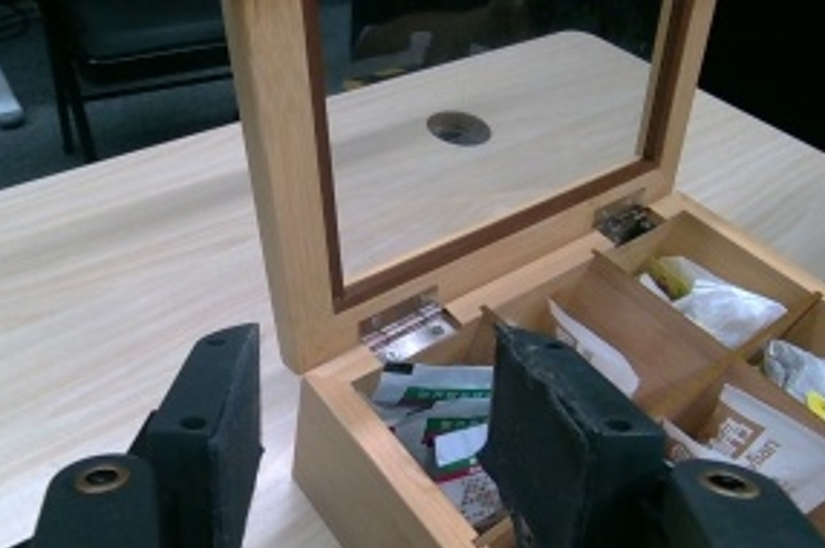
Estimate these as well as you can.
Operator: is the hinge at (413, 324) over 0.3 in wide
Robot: yes
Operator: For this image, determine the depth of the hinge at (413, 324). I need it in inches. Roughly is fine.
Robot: 9 in
